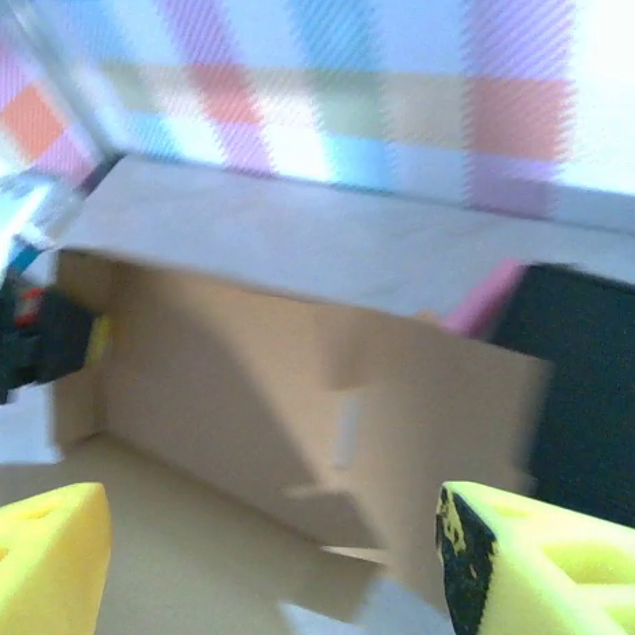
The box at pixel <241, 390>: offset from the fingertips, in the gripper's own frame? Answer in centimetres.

left by 1.5; down by 11.1; forward by 19.6

